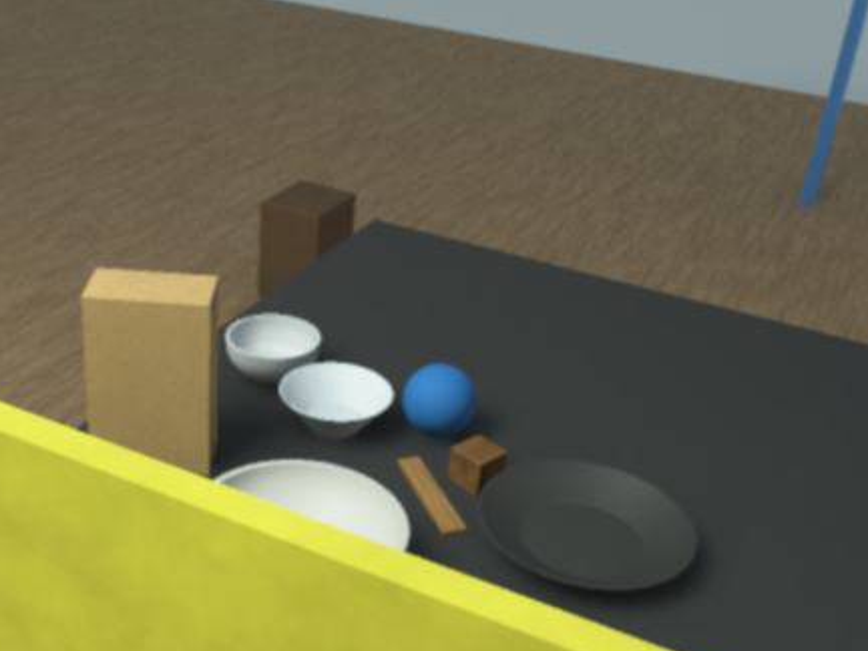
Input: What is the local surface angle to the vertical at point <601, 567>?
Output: 88 degrees
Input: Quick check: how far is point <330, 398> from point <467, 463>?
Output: 6.7 in
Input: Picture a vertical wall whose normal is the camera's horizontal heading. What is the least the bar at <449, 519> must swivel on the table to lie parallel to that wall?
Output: 68 degrees
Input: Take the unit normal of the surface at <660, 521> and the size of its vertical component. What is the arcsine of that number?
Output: 58 degrees
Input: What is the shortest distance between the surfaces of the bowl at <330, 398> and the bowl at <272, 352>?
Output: 0.5 in
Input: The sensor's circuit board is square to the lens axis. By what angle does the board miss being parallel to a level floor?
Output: 63 degrees
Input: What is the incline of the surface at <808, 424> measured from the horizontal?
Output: 0 degrees
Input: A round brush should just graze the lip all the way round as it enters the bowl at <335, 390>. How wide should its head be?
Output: 3.9 in
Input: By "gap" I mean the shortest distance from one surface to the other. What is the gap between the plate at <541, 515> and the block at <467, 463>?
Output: 0.3 in
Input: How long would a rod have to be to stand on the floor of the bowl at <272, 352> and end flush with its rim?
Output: 1.4 in
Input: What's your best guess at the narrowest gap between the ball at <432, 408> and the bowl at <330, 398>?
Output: 0.4 in
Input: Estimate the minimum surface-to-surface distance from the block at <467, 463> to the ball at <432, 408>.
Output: 1.2 in
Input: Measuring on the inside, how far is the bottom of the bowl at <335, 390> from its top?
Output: 1.2 in
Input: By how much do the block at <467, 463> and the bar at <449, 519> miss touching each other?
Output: 0.6 in
